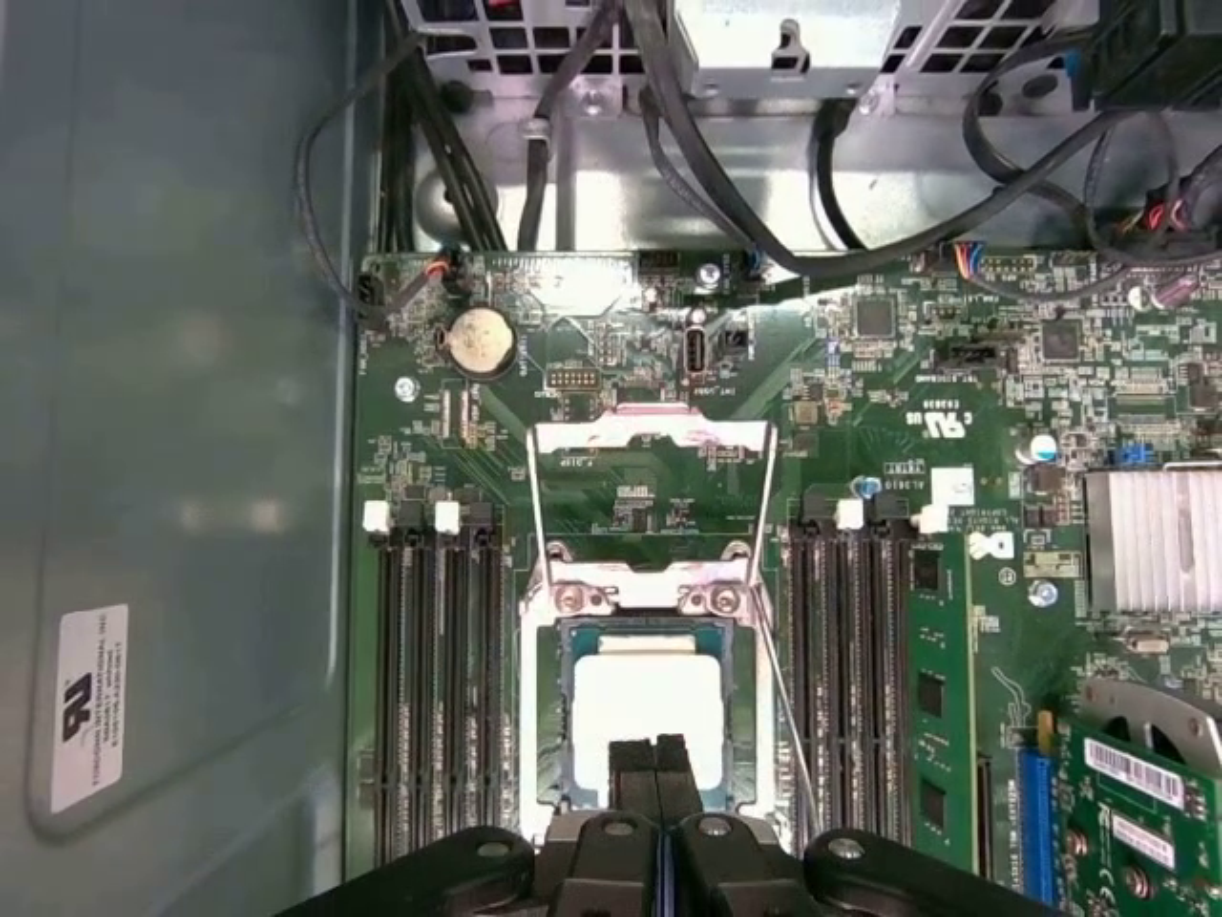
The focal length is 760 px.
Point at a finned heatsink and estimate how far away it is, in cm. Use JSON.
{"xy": [1156, 539], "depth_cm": 22.0}
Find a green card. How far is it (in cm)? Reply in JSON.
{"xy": [1144, 805], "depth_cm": 17.6}
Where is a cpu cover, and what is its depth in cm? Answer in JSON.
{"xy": [650, 419], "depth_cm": 23.3}
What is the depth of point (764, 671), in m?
0.23
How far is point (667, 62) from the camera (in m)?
0.17
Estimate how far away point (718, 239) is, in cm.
25.2
